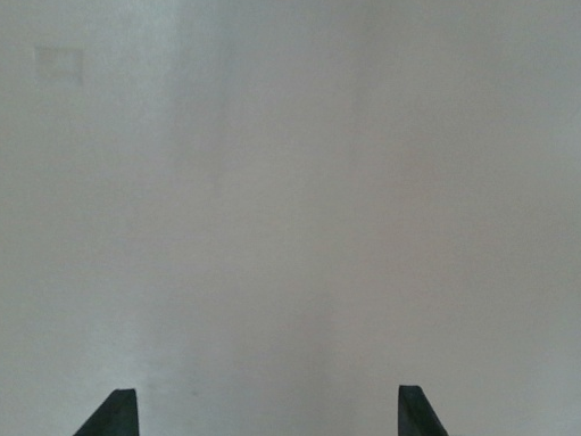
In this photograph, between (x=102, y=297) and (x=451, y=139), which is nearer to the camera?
(x=102, y=297)

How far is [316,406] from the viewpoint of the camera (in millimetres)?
337

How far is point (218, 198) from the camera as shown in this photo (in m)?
0.315

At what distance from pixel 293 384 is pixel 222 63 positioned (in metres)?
0.240

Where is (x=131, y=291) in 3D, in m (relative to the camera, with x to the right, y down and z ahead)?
(-0.111, 0.052, 0.309)

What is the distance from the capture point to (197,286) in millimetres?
317

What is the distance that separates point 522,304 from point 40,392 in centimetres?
37.5

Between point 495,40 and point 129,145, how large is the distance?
0.286 m

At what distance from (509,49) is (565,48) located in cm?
5.0

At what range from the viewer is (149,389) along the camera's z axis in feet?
1.032

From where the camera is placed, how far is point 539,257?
36.2cm

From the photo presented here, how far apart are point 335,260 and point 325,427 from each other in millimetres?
133

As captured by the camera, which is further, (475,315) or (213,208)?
(475,315)

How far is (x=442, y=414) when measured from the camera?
0.355 meters

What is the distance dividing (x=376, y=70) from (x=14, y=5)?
0.244m

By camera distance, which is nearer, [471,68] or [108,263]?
[108,263]

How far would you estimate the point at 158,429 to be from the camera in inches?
12.51

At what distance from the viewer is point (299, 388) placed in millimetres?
334

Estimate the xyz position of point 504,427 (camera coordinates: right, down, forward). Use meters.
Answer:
(0.184, 0.180, 0.368)

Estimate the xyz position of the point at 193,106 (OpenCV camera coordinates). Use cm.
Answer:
(-6.6, -7.7, 30.6)

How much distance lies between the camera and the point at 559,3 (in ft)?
1.135
